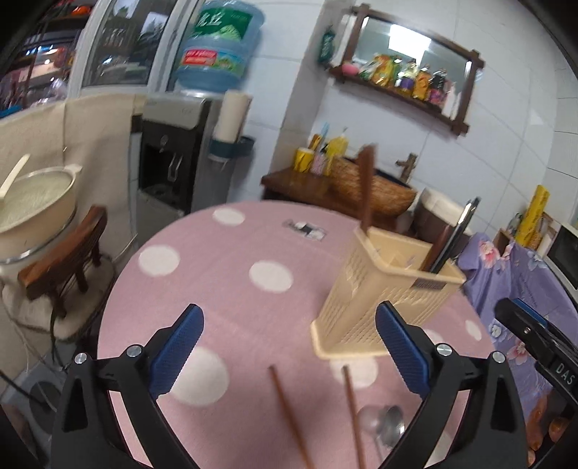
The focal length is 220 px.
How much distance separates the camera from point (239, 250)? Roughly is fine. 15 inches
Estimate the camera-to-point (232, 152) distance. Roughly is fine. 26 inches
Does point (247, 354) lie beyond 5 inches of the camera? yes
